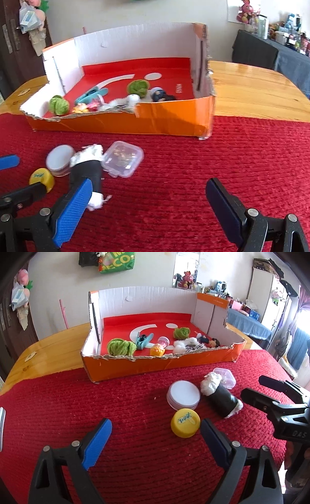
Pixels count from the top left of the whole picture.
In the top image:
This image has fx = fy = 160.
1. From where the camera stands, is the spot at (x=195, y=80) or the spot at (x=77, y=54) closer? Return JSON.
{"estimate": "spot at (x=195, y=80)"}
2. I'd like the distance from the camera to the spot at (x=45, y=160). [mm] Return JSON.
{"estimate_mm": 163}
3. In terms of distance to the camera, which is greater: the spot at (x=69, y=214) or the spot at (x=240, y=94)? Return JSON.
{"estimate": "spot at (x=240, y=94)"}
4. How far away does the spot at (x=46, y=68) sit from the point where this was shot (mm)? Return JSON.
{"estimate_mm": 231}
